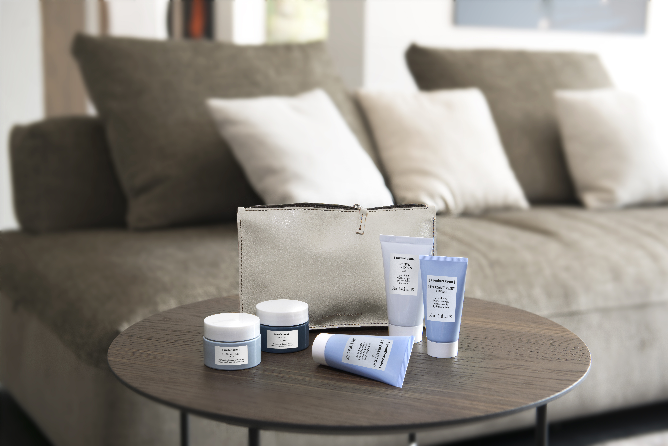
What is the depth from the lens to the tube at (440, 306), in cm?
94.6
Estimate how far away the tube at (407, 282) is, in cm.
99.9
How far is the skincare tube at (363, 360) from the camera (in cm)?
88.6
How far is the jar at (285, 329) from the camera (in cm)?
97.6
